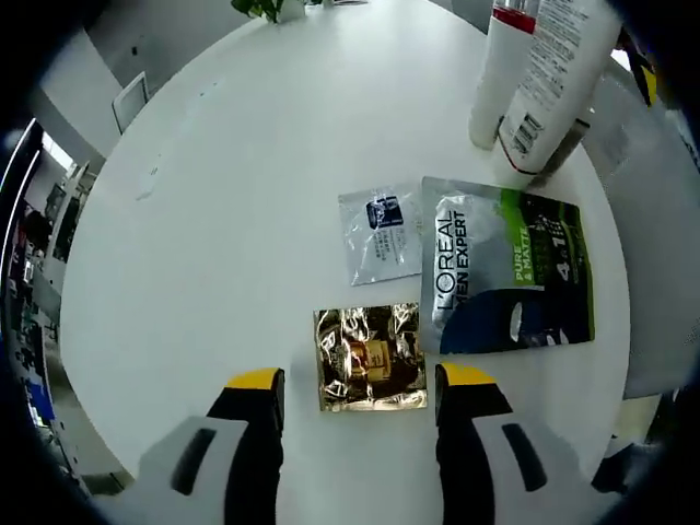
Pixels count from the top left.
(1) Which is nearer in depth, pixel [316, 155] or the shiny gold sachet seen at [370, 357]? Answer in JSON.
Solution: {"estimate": "shiny gold sachet seen at [370, 357]"}
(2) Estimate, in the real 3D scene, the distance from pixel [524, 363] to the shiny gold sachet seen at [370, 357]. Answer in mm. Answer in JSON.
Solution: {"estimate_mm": 103}
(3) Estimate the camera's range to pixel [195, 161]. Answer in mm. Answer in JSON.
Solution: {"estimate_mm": 206}
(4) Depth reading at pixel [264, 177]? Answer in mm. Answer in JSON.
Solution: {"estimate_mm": 177}
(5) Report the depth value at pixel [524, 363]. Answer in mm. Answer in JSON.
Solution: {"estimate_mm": 110}
